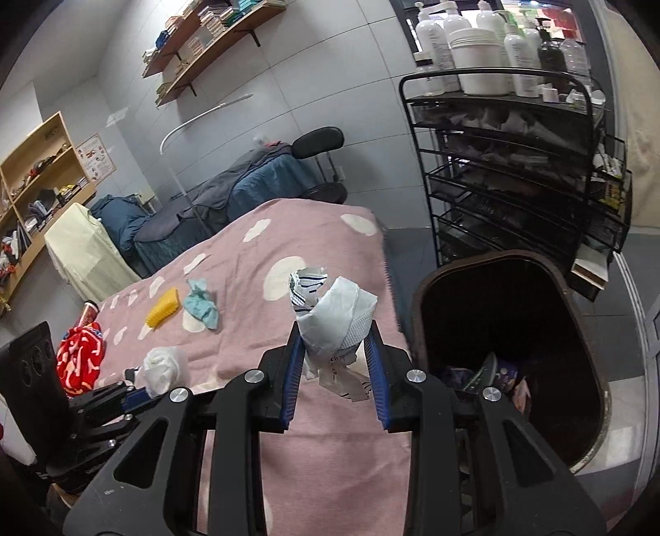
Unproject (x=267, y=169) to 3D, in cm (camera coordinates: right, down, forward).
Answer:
(-30.9, -45.0, 109.6)

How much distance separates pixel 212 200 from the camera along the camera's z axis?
96.2 centimetres

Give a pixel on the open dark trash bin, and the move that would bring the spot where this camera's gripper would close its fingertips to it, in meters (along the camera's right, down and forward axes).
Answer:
(507, 330), offset (0.304, 0.076, 0.231)

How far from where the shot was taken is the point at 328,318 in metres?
0.11

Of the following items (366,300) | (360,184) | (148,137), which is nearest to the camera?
(366,300)

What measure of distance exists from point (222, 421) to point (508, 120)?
558mm

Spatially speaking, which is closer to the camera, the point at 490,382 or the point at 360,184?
the point at 490,382

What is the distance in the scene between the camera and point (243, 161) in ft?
3.69

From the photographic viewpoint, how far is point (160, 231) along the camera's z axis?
1352mm

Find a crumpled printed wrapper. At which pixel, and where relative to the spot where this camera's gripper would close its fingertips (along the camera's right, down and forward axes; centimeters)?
(330,317), offset (-0.3, -1.5, -2.3)

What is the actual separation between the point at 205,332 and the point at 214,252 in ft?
0.65

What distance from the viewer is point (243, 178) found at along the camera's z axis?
1.03 metres

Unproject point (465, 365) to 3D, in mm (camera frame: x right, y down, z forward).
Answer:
(267, 201, 439)

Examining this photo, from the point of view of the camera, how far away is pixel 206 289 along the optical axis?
0.38m

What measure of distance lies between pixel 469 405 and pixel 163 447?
9.2cm

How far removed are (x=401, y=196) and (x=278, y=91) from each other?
91.9 centimetres

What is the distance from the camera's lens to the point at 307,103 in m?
1.15

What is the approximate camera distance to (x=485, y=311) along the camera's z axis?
353mm

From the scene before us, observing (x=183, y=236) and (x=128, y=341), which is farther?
(x=183, y=236)
